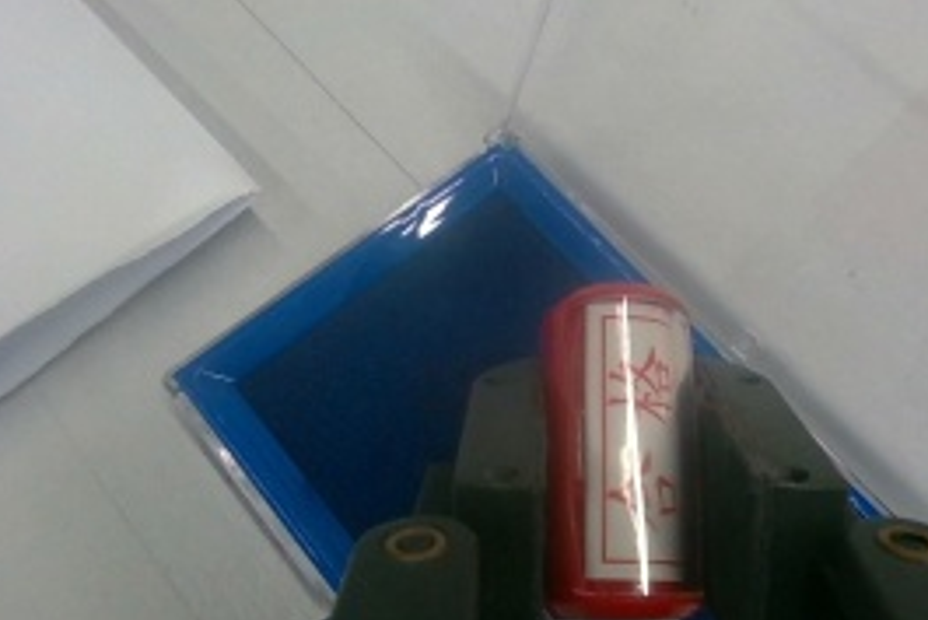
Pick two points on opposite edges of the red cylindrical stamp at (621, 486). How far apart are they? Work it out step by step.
Actual span ≈ 4.1 cm
Edges: (618, 285), (623, 617)
Span in pixels = √((623 - 618)² + (617 - 285)²) = 332 px
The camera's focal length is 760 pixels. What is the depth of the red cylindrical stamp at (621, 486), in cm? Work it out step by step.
Distance = focal length × actual span / span in pixels = 760 × 4.1 / 332 = 9.4 cm
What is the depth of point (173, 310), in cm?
16.4
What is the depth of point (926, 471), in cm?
15.9
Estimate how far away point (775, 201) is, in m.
0.179
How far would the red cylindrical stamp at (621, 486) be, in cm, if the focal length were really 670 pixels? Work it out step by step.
Distance = focal length × actual span / span in pixels = 670 × 4.1 / 332 = 8.3 cm
